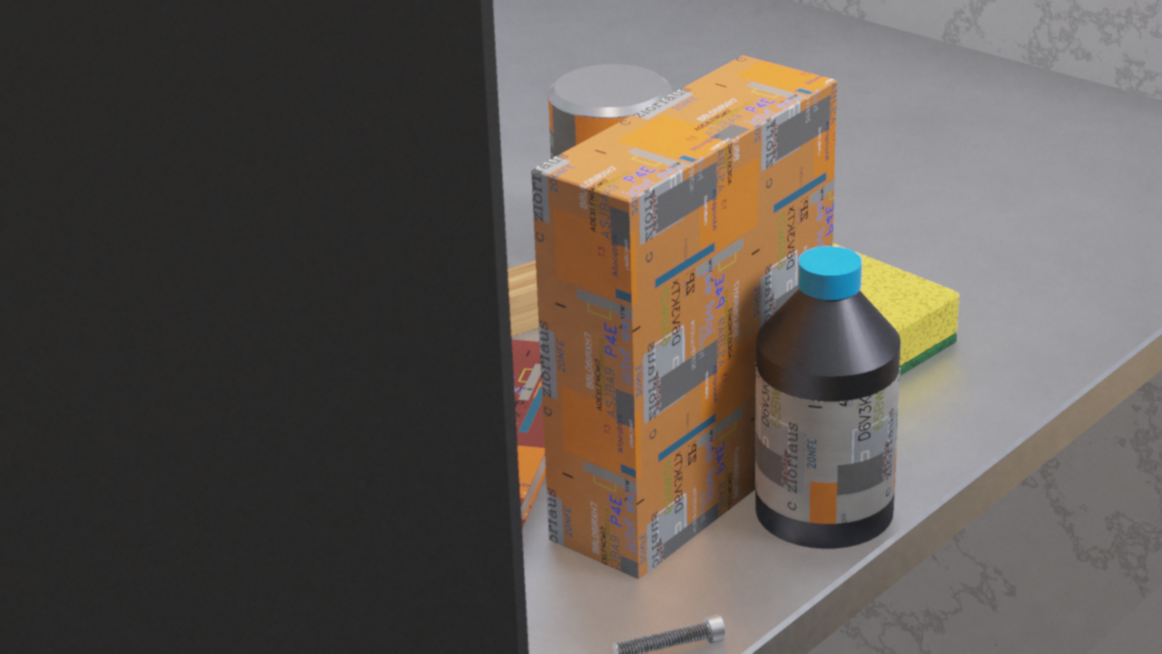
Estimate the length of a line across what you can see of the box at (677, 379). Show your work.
Physical size: about 22.6 cm
Edge pixels: (673, 551), (685, 87)
Apparent size = sqrt((685 - 673)^2 + (551 - 87)^2) = 464 px
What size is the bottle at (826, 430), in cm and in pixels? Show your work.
Physical size: about 15.0 cm
Edge pixels: (825, 548), (830, 246)
Apparent size = sqrt((830 - 825)^2 + (548 - 246)^2) = 302 px
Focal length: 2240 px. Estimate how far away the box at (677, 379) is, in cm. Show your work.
Distance = focal length * physical size / apparent size = 2240 * 22.6 / 464 = 109.1 cm
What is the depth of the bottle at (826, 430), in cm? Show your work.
Distance = focal length * physical size / apparent size = 2240 * 15.0 / 302 = 111.3 cm
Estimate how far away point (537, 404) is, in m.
1.202
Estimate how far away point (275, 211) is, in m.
0.672
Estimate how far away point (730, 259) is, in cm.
106.3
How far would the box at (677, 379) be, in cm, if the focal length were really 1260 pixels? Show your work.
Distance = focal length * physical size / apparent size = 1260 * 22.6 / 464 = 61.4 cm
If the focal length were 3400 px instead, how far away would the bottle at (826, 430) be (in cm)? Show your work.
Distance = focal length * physical size / apparent size = 3400 * 15.0 / 302 = 168.9 cm
